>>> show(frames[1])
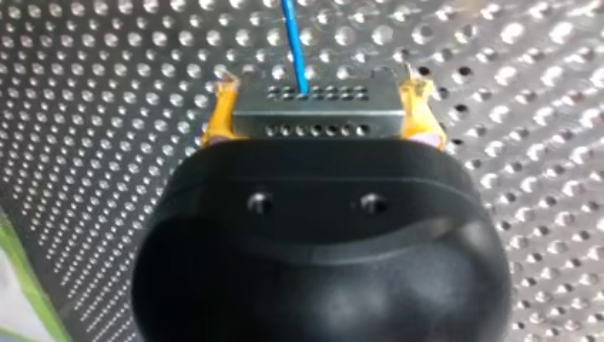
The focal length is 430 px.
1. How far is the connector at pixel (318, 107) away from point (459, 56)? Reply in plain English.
Straight line: 126 millimetres.
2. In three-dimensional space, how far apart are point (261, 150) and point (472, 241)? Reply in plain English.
Looks like 43 millimetres.
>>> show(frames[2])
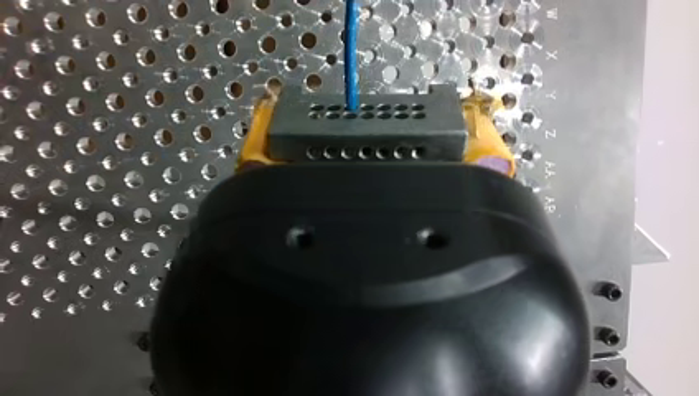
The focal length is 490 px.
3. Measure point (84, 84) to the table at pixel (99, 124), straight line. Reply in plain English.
Around 20 millimetres.
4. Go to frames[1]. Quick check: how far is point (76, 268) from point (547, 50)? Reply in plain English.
approx 475 millimetres
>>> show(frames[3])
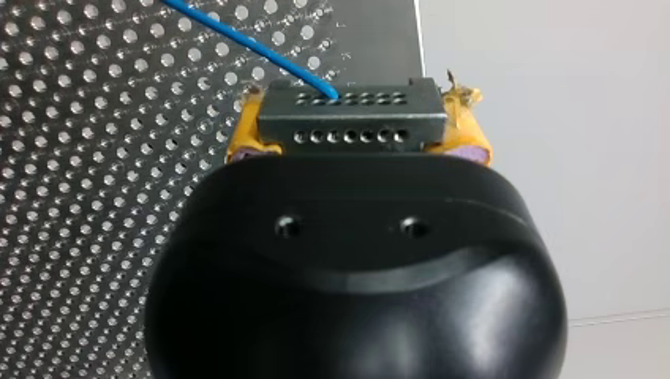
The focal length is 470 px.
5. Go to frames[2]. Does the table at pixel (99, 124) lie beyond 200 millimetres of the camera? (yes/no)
Yes.
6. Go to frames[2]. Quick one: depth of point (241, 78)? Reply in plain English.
About 250 millimetres from the camera.
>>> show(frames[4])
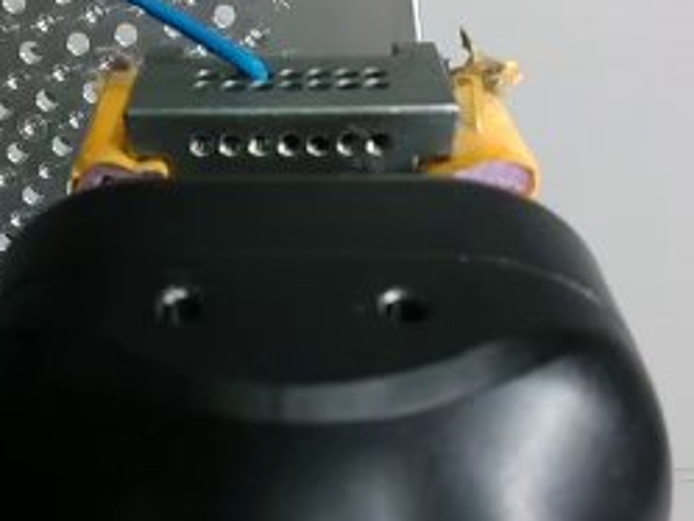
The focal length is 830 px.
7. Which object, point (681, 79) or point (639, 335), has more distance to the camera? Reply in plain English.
Point (639, 335), I'd say.
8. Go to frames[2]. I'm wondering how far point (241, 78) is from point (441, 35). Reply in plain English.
They're about 103 millimetres apart.
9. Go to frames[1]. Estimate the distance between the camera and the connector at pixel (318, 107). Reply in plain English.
Depth: 117 millimetres.
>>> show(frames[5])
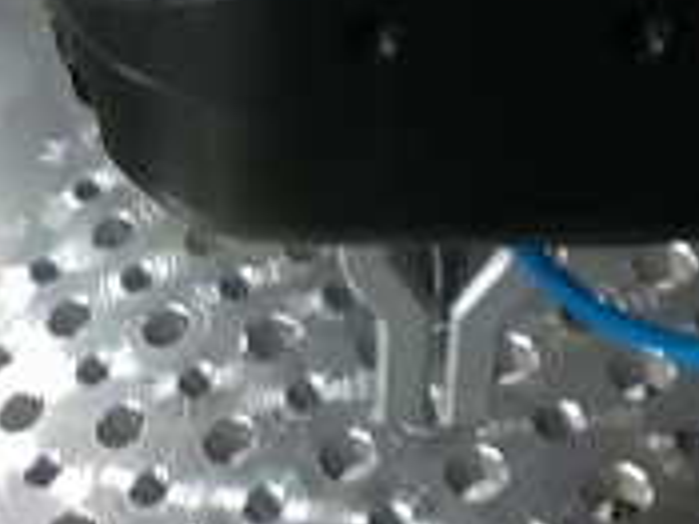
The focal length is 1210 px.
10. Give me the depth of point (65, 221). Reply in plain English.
228 millimetres.
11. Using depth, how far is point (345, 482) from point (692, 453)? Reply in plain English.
Just about 49 millimetres.
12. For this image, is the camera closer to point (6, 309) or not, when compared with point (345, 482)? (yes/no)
No.
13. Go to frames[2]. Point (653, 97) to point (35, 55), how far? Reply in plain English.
I'd say 330 millimetres.
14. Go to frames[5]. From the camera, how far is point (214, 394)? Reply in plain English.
193 millimetres from the camera.
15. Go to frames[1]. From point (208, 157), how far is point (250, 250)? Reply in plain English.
approx 27 millimetres
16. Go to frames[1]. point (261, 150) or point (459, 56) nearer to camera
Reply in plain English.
It's point (261, 150).
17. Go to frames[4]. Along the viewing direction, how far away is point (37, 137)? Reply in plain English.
The depth is 347 millimetres.
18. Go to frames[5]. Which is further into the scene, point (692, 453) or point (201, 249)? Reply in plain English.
point (201, 249)
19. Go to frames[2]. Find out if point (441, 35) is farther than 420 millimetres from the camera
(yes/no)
No.
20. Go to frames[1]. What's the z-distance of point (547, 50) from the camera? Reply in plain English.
That's 196 millimetres.
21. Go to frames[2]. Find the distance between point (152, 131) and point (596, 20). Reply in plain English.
~233 millimetres
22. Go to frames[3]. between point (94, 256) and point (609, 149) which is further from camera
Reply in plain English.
That's point (94, 256).
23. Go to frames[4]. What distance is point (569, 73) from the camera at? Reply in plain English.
Approximately 353 millimetres.
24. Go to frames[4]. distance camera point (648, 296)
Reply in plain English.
I'd say 408 millimetres.
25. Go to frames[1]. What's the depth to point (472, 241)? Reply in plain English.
72 millimetres.
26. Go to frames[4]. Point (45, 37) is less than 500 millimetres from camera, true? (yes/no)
Yes.
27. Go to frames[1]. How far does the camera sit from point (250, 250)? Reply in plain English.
It's roughly 67 millimetres from the lens.
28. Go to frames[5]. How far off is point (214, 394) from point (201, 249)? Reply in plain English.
Approximately 32 millimetres.
